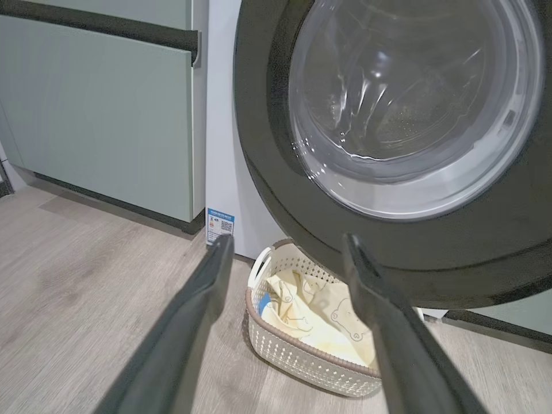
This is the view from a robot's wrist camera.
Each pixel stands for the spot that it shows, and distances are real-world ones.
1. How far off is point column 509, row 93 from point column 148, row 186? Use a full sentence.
The actual distance between point column 148, row 186 and point column 509, row 93 is close to 717 millimeters.
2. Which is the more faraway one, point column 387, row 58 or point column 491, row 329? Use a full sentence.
Of point column 387, row 58 and point column 491, row 329, the one with the larger depth is point column 491, row 329.
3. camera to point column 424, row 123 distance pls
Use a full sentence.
The depth at point column 424, row 123 is 436 millimeters.
